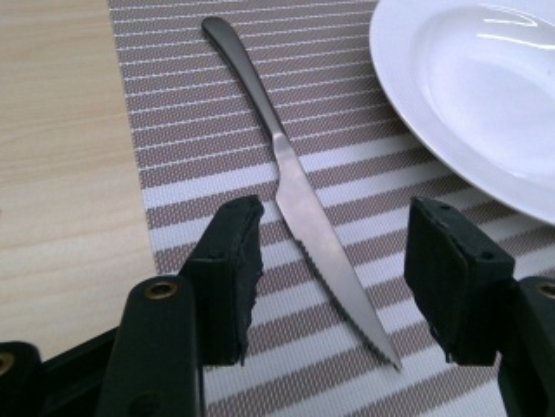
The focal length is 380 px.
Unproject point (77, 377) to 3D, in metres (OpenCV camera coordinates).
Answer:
(-0.034, 0.029, 0.067)

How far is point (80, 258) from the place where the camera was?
0.561 feet

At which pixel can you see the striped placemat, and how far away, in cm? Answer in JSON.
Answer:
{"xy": [196, 131], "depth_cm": 20.9}

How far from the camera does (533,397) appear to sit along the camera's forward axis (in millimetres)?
62

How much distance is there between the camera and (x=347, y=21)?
10.65 inches

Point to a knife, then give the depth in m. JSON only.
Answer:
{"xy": [300, 197], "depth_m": 0.192}

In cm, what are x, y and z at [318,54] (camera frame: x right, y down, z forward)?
(2.8, -10.2, 24.9)

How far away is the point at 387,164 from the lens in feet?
0.69

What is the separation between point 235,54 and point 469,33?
16.5 cm

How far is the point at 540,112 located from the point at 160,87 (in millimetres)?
242

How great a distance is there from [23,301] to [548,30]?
0.35m

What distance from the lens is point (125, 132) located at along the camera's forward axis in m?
0.20

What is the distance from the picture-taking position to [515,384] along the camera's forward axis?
6.6 cm

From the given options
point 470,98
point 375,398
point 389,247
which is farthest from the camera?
point 470,98

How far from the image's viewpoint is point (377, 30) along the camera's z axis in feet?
0.70

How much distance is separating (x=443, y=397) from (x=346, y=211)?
9.5 cm

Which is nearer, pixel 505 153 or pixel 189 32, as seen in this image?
pixel 505 153

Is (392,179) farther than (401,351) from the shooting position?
Yes

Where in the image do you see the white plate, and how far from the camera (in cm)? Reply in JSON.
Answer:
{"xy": [535, 105], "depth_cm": 24.0}

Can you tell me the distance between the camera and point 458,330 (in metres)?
0.07
